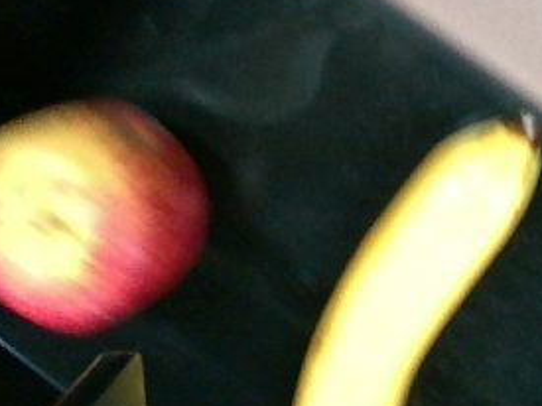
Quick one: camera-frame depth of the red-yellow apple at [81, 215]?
That's 256 mm.
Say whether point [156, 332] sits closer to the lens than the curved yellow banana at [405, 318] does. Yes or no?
No.
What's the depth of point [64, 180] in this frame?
Depth: 255 mm.
